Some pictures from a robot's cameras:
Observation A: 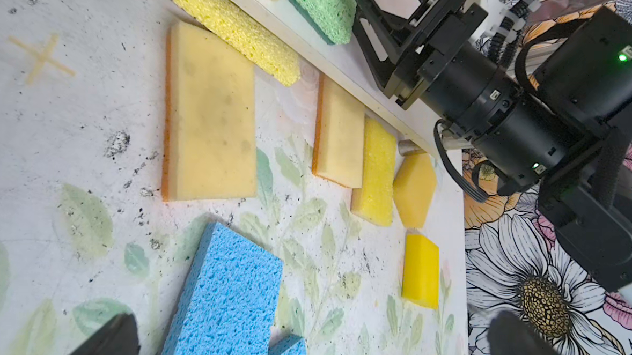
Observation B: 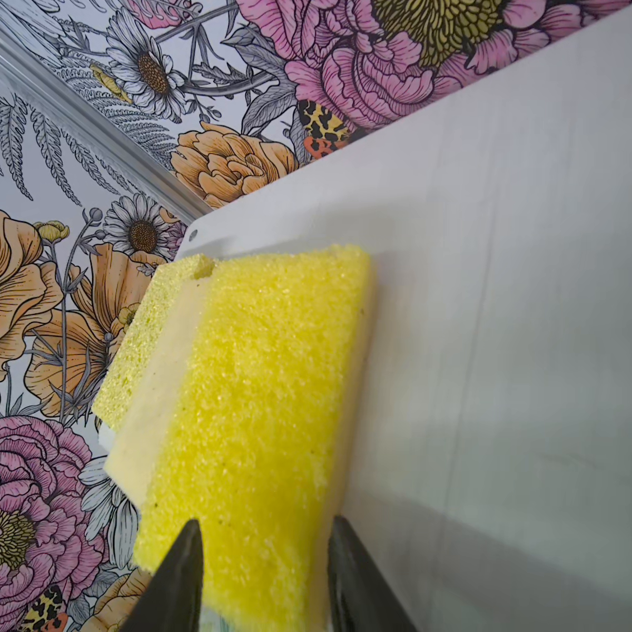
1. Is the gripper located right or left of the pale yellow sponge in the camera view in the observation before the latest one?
right
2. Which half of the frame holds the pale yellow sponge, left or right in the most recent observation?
left
